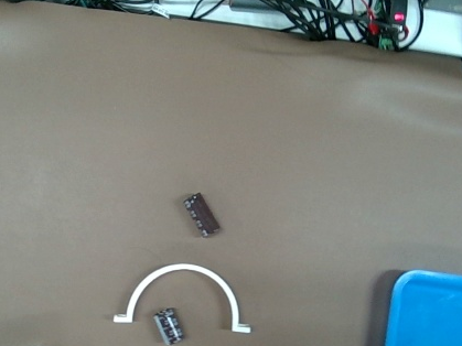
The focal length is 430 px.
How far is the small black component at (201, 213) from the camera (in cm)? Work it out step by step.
True span ≈ 6.2 cm
Edges: (191, 196), (212, 233)
Apparent span = √((212 − 191)² + (233 − 196)²) = 43 px
Distance from the camera = focal length × true span ÷ apparent span = 430 × 6.2 ÷ 43 = 62.0 cm
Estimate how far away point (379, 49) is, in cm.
66.8
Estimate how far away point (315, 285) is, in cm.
65.3
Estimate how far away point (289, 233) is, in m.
0.65
